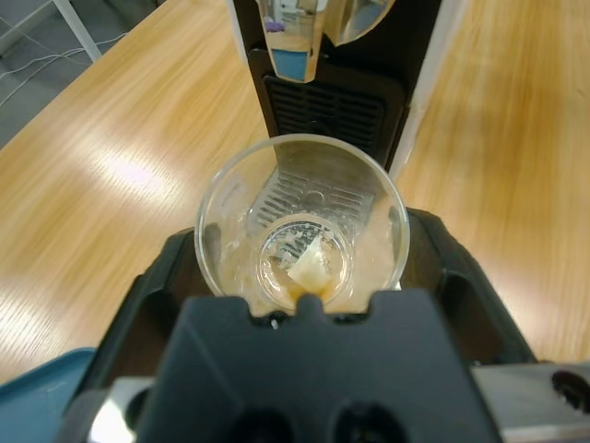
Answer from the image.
The distance between the lens and pixel x=431, y=41 is 11 centimeters.
From the viewpoint of this photo, pixel x=53, y=218 is 25 centimeters away.
A straight line from pixel x=512, y=245 to pixel x=178, y=137 would be 32 centimeters long.
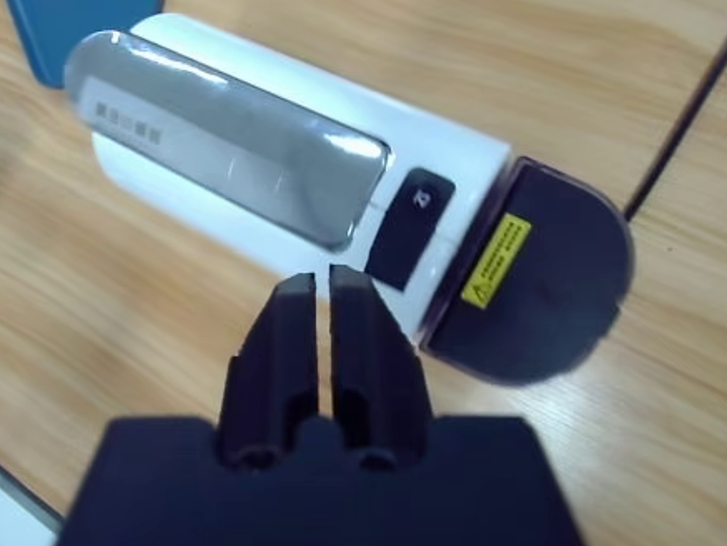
The distance between the lens and pixel x=268, y=230 is 22 centimeters.
From the viewpoint of this photo, pixel x=100, y=425 is 49 centimeters away.
A straight line from pixel x=100, y=425 to pixel x=268, y=230 would be 40 centimeters long.
